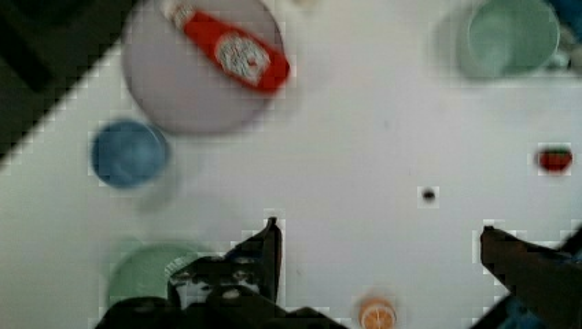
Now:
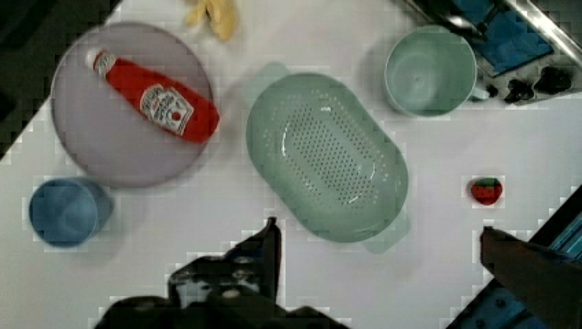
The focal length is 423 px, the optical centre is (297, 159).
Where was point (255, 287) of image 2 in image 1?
on the gripper
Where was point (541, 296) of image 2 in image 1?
on the gripper
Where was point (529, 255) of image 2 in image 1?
on the gripper
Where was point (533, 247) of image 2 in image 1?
on the gripper
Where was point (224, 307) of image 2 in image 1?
on the gripper
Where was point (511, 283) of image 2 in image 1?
on the gripper
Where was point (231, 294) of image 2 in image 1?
on the gripper
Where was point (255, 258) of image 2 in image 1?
on the gripper
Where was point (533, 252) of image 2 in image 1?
on the gripper
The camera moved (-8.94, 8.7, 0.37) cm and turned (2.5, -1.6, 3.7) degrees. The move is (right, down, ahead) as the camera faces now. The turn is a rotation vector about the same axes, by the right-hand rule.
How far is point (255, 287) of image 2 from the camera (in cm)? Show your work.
Match in image 1: it moves with the camera, so can't triangulate
Estimated depth ≈ 10.8 cm
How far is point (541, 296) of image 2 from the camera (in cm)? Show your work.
Match in image 1: it moves with the camera, so can't triangulate
Estimated depth ≈ 13.2 cm
